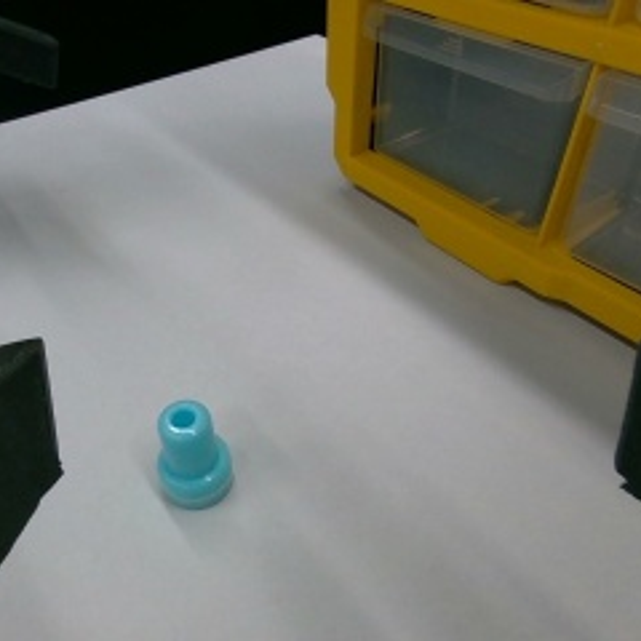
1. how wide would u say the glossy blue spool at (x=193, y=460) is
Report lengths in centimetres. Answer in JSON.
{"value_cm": 2.4}
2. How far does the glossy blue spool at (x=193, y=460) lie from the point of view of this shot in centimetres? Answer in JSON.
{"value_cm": 19.1}
